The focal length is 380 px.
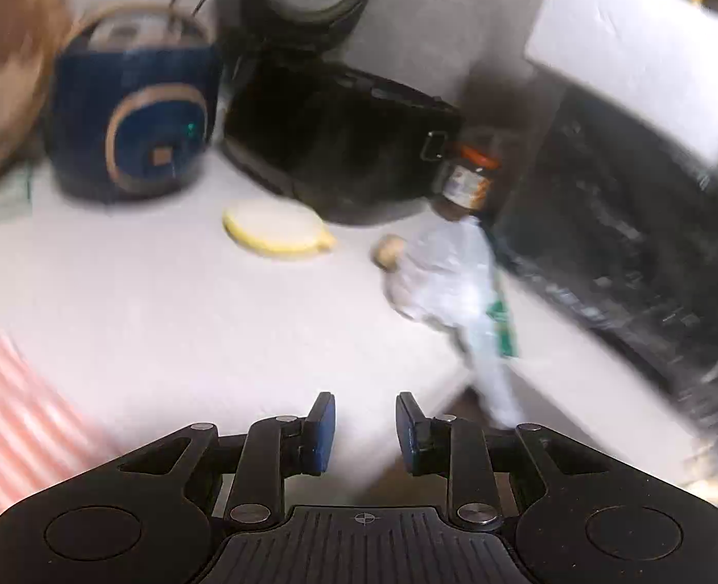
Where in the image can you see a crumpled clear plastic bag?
(447,277)

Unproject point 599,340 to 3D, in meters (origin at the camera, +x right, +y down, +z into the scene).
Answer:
(0.318, 0.061, 0.438)

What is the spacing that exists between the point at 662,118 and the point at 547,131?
14.9 cm

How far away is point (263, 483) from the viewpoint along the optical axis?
7.0cm

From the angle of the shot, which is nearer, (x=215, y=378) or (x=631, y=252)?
(x=215, y=378)

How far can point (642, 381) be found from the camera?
394 mm

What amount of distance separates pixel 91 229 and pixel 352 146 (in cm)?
28.8

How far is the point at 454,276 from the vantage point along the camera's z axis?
35.5cm

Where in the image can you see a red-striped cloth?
[6,432]

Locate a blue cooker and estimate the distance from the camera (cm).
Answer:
[130, 106], 27.6 cm

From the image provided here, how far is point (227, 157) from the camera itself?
54.7cm

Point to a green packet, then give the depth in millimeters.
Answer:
(504, 329), 362 millimeters

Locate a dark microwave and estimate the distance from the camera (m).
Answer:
(635, 225), 0.350 m

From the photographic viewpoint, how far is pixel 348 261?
16.08 inches

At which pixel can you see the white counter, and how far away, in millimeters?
(182, 319), 274 millimeters

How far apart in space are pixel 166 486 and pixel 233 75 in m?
0.591

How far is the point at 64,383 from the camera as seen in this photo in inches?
7.57

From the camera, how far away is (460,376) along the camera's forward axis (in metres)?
0.318

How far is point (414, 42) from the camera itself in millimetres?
587

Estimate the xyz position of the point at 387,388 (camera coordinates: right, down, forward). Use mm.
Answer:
(21, 72, 283)

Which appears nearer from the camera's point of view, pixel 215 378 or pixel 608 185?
pixel 215 378

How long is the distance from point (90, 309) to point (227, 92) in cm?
40.2

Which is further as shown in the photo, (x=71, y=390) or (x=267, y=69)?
(x=267, y=69)
